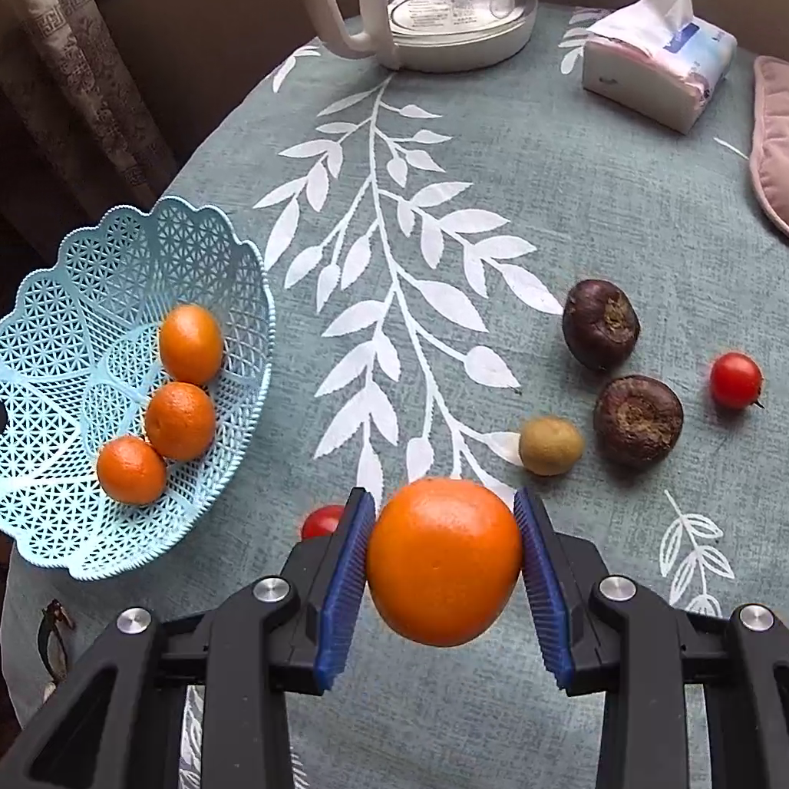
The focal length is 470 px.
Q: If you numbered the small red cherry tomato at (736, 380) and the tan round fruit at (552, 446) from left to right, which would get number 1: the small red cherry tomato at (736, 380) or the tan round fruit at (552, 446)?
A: the tan round fruit
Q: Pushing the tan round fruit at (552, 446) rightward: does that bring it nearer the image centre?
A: no
